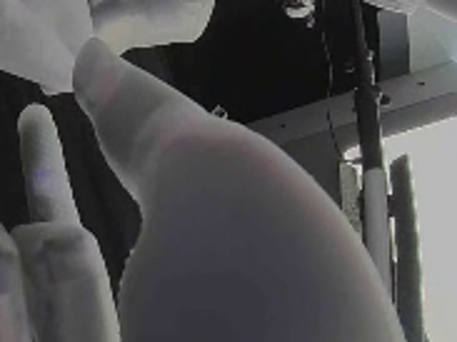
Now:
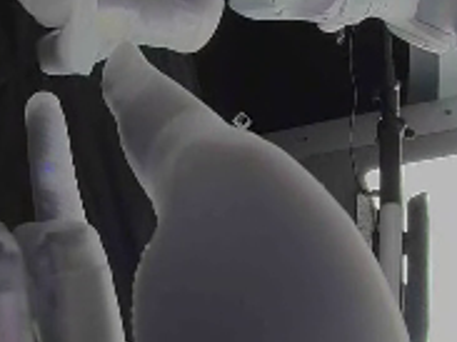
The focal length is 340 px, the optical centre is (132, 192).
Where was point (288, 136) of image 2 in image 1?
[267, 124]
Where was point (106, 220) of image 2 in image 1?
[91, 224]
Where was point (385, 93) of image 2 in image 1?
[359, 62]
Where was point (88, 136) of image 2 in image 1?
[68, 141]
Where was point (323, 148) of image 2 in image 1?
[302, 132]
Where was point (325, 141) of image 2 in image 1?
[304, 125]
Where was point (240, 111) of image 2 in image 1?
[217, 103]
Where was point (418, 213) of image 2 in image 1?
[401, 174]
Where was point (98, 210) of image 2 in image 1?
[83, 215]
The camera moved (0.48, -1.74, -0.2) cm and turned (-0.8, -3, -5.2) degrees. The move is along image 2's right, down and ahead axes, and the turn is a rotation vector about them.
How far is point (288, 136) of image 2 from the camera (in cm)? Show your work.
Same point in image 1: (267, 124)
Lens distortion: too large to triangulate
Depth ≈ 288.0 cm
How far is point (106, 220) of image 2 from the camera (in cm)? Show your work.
Same point in image 1: (91, 224)
Lens distortion: too large to triangulate
Depth ≈ 116.8 cm
